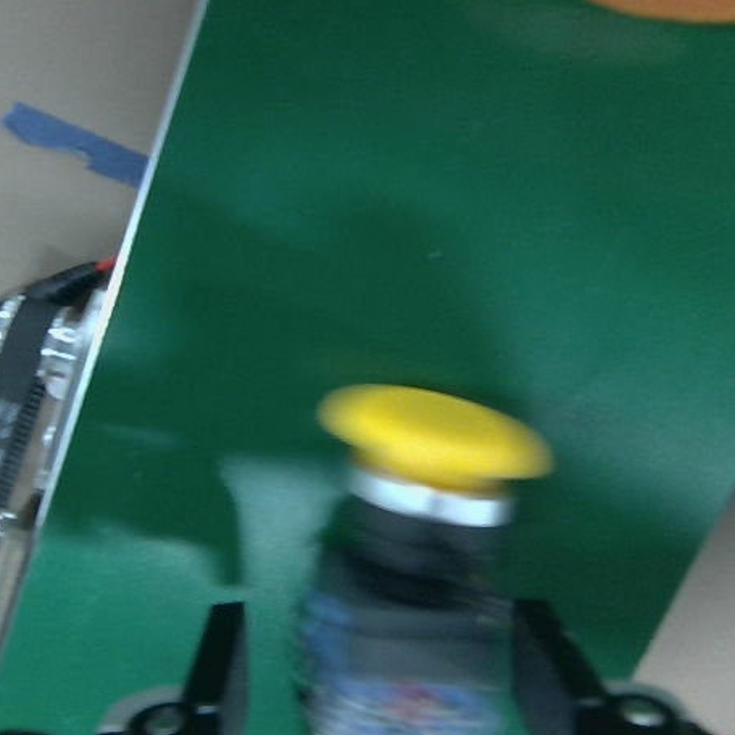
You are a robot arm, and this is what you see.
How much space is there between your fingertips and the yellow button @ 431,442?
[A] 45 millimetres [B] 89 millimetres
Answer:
[A]
